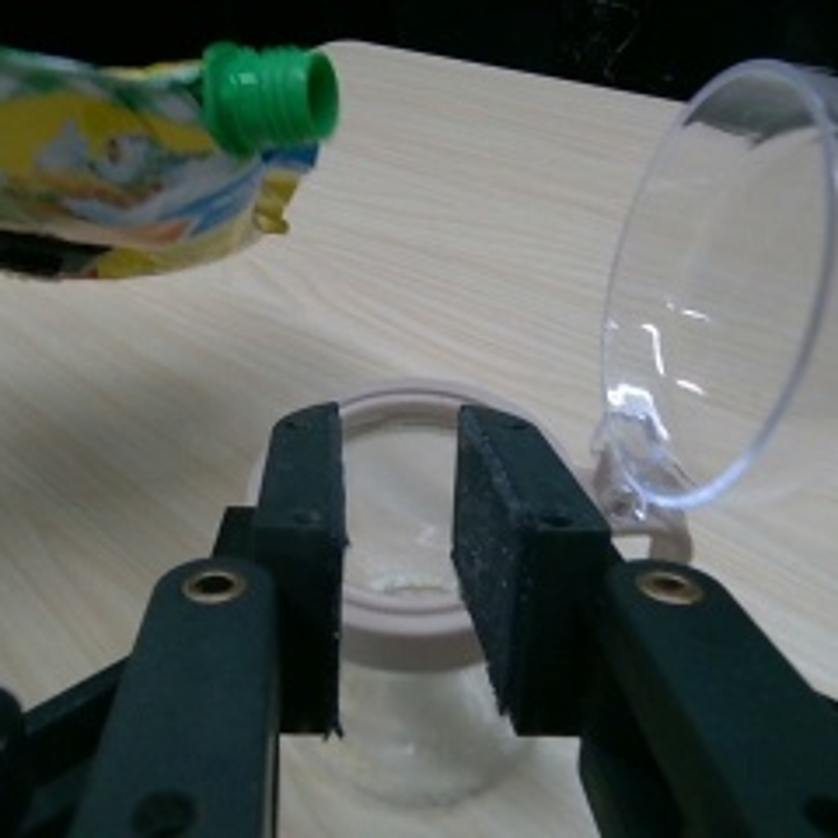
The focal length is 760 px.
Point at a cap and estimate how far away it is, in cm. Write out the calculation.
Position in the image: (270, 89)
Endpoints: (204, 97), (336, 97)
Size in pixels = 336 - 204 = 132 px
Physical size ~ 2.4 cm
Depth = focal length * physical size / size in pixels = 760 * 2.4 / 132 = 13.8 cm
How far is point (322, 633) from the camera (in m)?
0.07
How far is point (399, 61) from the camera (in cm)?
66.9
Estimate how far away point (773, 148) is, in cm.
14.2
